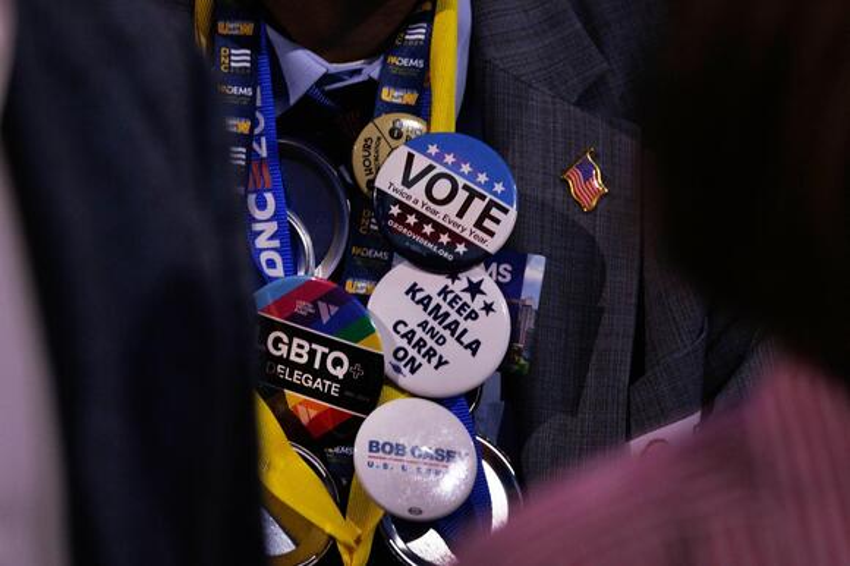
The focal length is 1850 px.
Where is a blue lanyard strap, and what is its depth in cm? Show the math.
Location: (254, 137)
Endpoints: (233, 10), (274, 277)
Size in the image = √((274 - 233)² + (277 - 10)²) = 270 px
Actual size ≈ 10.8 cm
Distance from the camera = focal length · actual size / size in the image = 1850 · 10.8 / 270 = 74.0 cm
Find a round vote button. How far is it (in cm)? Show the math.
Location: (446, 201)
Endpoints: (377, 176), (513, 225)
Size in the image = √((513 - 377)² + (225 - 176)²) = 145 px
Actual size ≈ 5.7 cm
Distance from the camera = focal length · actual size / size in the image = 1850 · 5.7 / 145 = 72.7 cm
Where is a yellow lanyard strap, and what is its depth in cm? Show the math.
Location: (298, 480)
Endpoints: (255, 393), (348, 547)
Size in the image = √((348 - 255)² + (547 - 393)²) = 180 px
Actual size ≈ 6.8 cm
Distance from the camera = focal length · actual size / size in the image = 1850 · 6.8 / 180 = 69.9 cm
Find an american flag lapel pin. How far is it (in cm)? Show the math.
Location: (585, 181)
Endpoints: (585, 151), (589, 210)
Size in the image = √((589 - 585)² + (210 - 151)²) = 59 px
Actual size ≈ 2.5 cm
Distance from the camera = focal length · actual size / size in the image = 1850 · 2.5 / 59 = 78.4 cm
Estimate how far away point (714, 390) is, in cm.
77.7
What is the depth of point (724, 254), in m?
0.421
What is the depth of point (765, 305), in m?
0.421
